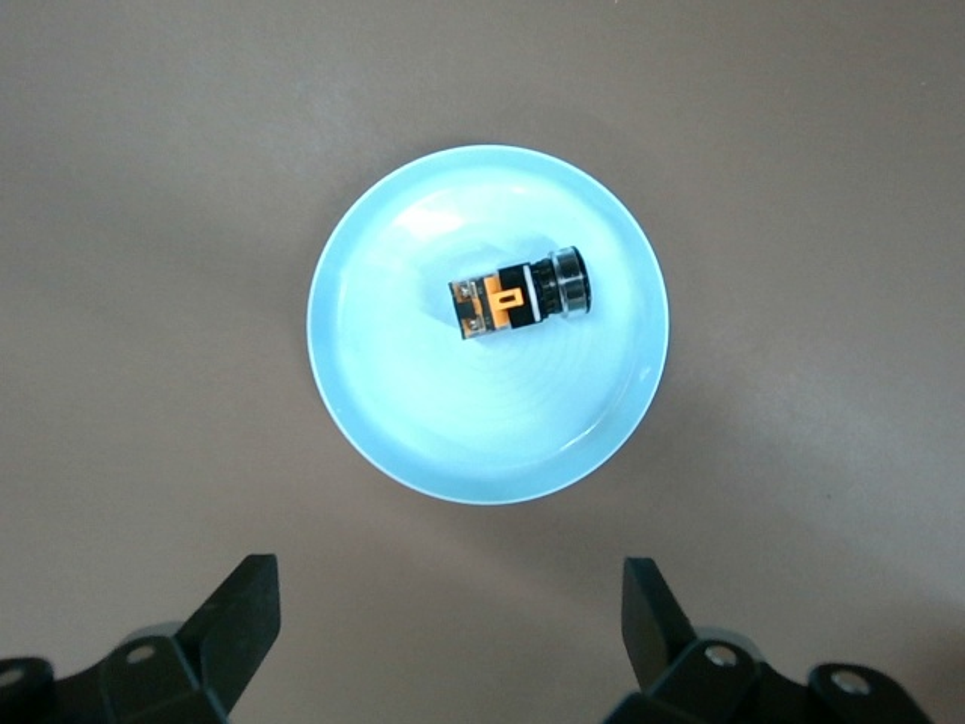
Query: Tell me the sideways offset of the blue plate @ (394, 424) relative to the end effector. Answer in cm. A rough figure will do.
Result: 4 centimetres left.
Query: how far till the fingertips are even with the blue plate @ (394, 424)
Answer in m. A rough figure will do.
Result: 0.16 metres.
